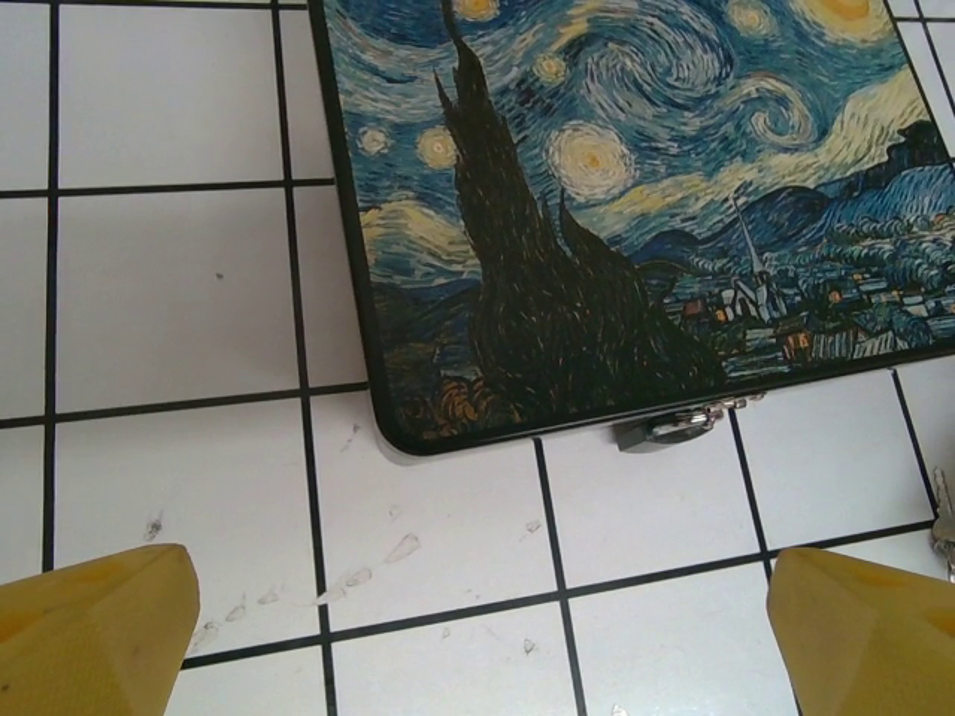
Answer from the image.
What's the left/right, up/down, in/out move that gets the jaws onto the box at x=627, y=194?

right 5.1 cm / up 3.3 cm / forward 14.1 cm

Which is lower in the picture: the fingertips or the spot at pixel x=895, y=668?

the spot at pixel x=895, y=668

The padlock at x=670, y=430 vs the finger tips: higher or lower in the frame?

higher

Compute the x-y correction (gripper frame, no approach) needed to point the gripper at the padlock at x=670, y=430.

right 7.4 cm / down 5.4 cm

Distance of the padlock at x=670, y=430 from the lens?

22.9 cm

